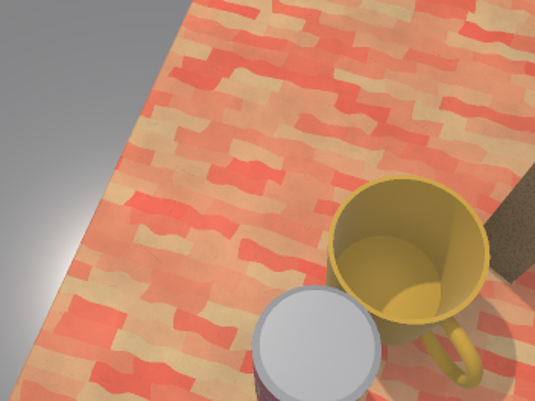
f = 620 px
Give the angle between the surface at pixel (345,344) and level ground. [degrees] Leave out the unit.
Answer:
0
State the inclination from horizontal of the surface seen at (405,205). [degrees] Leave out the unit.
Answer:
86
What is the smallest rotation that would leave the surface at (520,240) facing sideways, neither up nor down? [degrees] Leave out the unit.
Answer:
0
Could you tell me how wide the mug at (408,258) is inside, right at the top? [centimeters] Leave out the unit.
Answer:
9
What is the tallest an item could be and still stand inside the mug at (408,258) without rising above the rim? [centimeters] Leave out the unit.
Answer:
8
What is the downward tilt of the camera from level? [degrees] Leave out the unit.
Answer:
64
